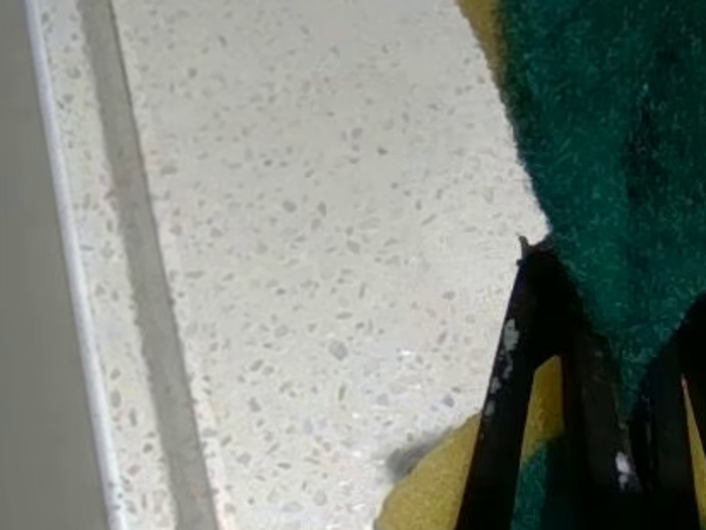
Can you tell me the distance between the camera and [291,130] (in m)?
0.373

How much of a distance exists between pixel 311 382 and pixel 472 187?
0.081 meters

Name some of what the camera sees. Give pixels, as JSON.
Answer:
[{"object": "green-and-yellow sponge", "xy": [682, 28]}]

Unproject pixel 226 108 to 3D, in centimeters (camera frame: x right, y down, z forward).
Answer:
(-4.0, -5.1, 38.0)

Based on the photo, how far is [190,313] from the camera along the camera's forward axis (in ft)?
1.135

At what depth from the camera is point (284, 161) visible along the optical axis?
36.7cm

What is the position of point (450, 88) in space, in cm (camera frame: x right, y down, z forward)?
(3.3, -5.9, 37.2)

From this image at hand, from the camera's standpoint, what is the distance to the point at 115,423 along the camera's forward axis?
293 mm

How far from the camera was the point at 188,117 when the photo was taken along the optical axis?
1.246 ft

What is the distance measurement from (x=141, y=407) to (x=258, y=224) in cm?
8.4

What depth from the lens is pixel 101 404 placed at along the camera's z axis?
29.4 centimetres

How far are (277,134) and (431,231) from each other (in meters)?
0.063

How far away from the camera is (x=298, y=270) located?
1.145 ft

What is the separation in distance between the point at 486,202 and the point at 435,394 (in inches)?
2.59

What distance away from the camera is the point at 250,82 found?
15.08 inches
